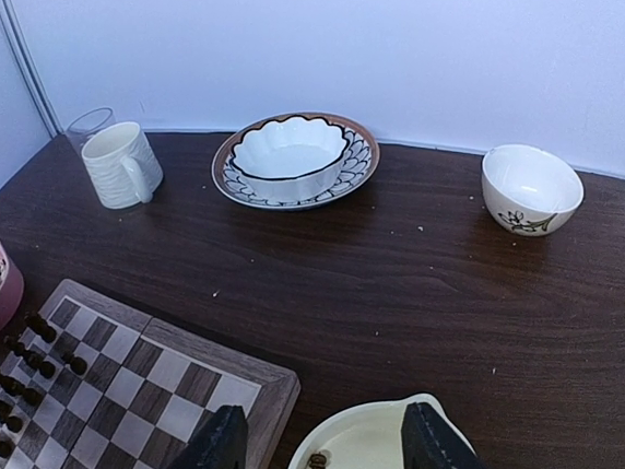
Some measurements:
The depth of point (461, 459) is 63 millimetres.
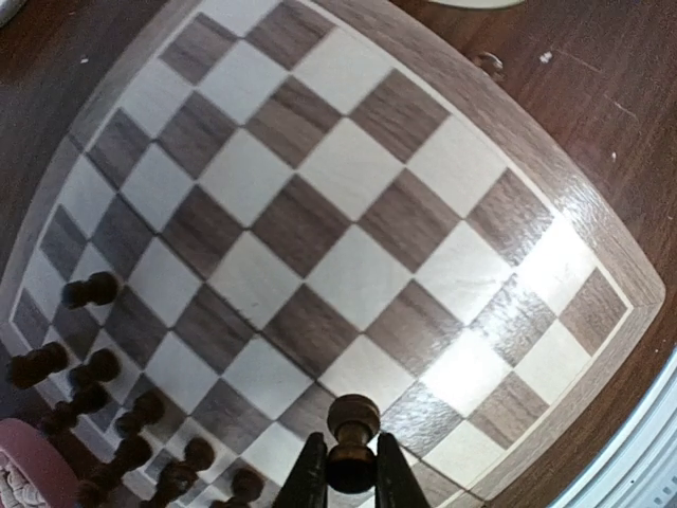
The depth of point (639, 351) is 159 millimetres.
